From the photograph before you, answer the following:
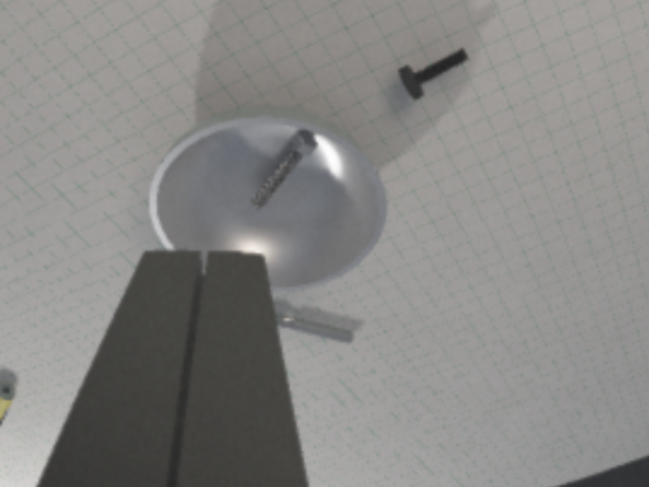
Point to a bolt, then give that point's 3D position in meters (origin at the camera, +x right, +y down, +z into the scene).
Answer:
(285, 167), at (-0.016, -0.032, 0.294)

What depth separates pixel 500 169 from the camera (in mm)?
315

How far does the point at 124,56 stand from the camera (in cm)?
26.7

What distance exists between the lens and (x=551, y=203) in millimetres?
331

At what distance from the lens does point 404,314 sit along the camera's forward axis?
38.8cm

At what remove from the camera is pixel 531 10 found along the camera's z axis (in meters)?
0.257

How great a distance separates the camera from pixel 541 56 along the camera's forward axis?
27.2 cm

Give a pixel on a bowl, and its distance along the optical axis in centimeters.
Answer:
[297,213], 32.4 centimeters

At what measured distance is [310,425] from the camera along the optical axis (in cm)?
47.3

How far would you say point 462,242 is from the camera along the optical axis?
34.8 cm
